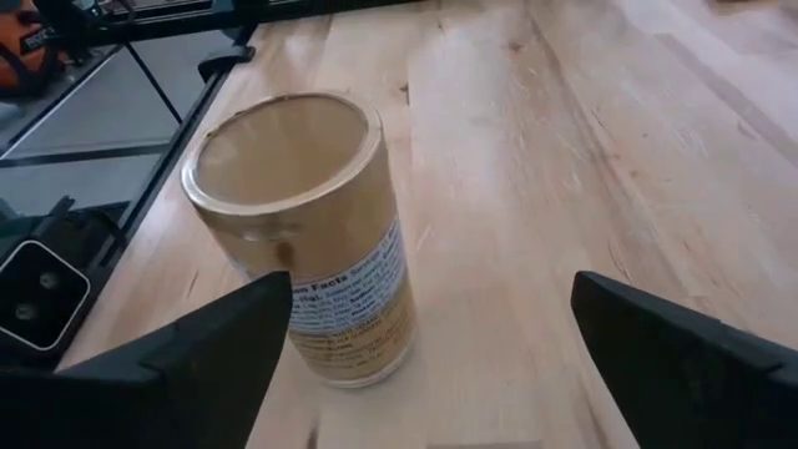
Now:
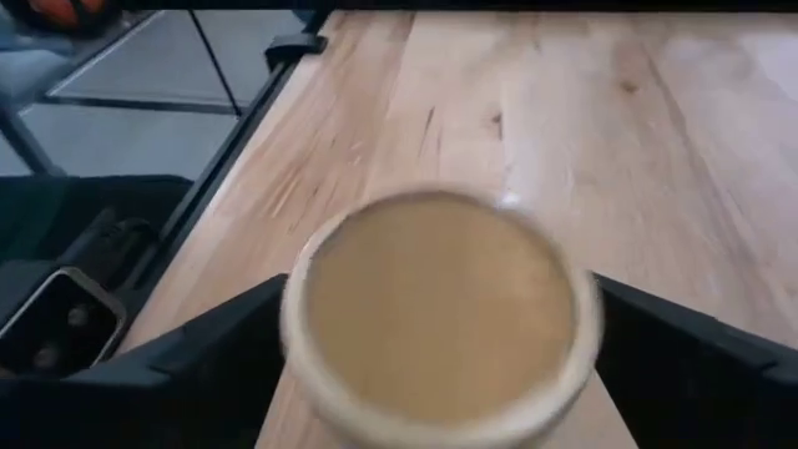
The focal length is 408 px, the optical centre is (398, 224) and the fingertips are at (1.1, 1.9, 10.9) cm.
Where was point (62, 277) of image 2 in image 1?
[33, 245]
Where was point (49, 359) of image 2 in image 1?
[29, 314]
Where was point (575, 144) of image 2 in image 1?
[469, 96]
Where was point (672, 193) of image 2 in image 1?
[548, 120]
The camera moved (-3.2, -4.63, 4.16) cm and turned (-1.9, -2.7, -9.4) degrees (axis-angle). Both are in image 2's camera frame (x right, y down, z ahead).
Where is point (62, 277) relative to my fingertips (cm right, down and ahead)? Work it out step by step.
Match in image 1: (33, 245)
Lens distortion: small
Corrected for the turn = (33, 245) rotated by (1.9, 2.7, 9.4) degrees = (68, 175)
Disparity in y = 175 - 277 = -102 px
Pixels from centre = 175 - 224 = -49 px
Depth = (focal length · move down - pixels from centre · move ahead) / disparity = (408 · (-4.63) - (-49) · 4.16) / (-102) = (-1889.04 - (-203.84)) / (-102) = -1685.2 / (-102) = 16.5 cm
Right of the camera = (x - centre x) · depth / focal length = (62 - 398) · 16.5 / 408 = -13.6 cm
Down from the camera = (y - centre y) · depth / focal length = (277 - 224) · 16.5 / 408 = 2.1 cm
Offset = (right, down, depth) - fingertips = (-13.6, 2.1, 16.5) - (1.1, 1.9, 10.9) = (-14.7, 0.2, 5.6) cm
Between the fingers? no
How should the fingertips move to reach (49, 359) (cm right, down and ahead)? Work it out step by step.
Match in image 1: (29, 314)
Lens distortion: small
Corrected for the turn = (29, 314) rotated by (1.9, 2.7, 9.4) degrees = (56, 240)
Disparity in y = 240 - 359 = -119 px
Pixels from centre = 240 - 224 = 16 px
Depth = (focal length · move down - pixels from centre · move ahead) / disparity = (408 · (-4.63) - 16 · 4.16) / (-119) = (-1889.04 - 66.56) / (-119) = -1955.6 / (-119) = 16.4 cm
Right of the camera ≈ -14.2 cm
Down from the camera ≈ 5.5 cm
Offset = (right, down, depth) - fingertips = (-14.2, 5.5, 16.4) - (1.1, 1.9, 10.9) = (-15.3, 3.6, 5.5) cm
Between the fingers? no
